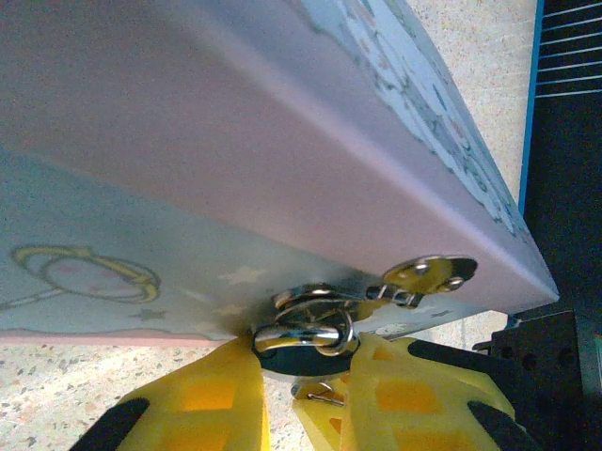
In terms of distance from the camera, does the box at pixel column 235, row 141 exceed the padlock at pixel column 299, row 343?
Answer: No.
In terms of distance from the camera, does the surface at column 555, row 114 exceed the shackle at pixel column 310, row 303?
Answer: Yes.
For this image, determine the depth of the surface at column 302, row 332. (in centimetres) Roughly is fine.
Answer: Approximately 8 centimetres.
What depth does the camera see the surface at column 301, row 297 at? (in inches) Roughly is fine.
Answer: Approximately 3 inches.
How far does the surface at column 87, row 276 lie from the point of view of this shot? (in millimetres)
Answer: Approximately 65 millimetres.
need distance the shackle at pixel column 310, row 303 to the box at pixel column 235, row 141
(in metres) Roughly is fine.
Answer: Approximately 0.05 metres.
